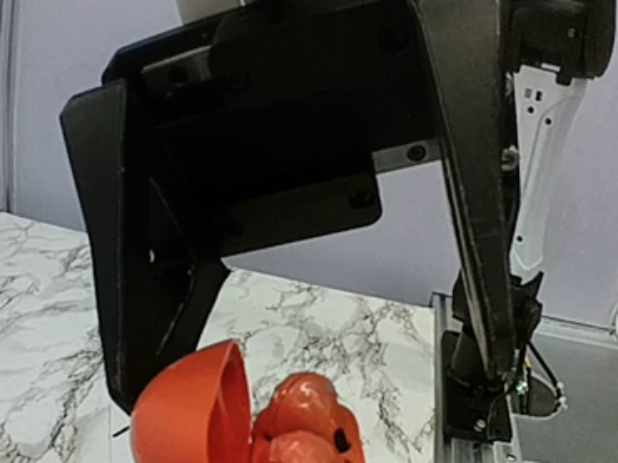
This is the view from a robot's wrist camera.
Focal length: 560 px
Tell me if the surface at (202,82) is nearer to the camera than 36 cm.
Yes.

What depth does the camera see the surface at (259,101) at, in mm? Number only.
137

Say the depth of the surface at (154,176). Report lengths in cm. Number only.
13.3

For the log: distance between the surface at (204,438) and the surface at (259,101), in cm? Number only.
8.6

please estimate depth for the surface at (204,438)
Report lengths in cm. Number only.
7.8

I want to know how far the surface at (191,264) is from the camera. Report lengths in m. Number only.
0.146

